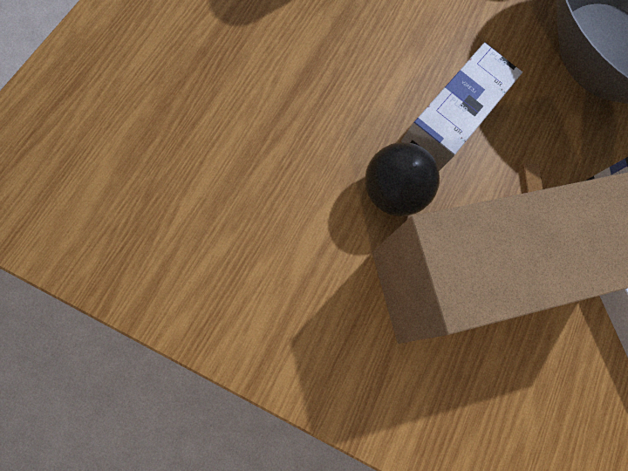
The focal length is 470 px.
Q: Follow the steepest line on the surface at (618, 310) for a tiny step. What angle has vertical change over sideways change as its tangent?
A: 90 deg
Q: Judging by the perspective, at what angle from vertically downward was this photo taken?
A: 18 deg
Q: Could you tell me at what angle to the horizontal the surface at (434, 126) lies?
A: 0 deg
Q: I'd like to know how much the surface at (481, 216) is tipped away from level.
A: 0 deg
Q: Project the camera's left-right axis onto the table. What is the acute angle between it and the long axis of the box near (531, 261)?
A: 14 deg
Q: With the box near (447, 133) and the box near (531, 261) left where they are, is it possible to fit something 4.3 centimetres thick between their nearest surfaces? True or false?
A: true
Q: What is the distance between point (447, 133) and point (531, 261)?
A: 15.7 centimetres
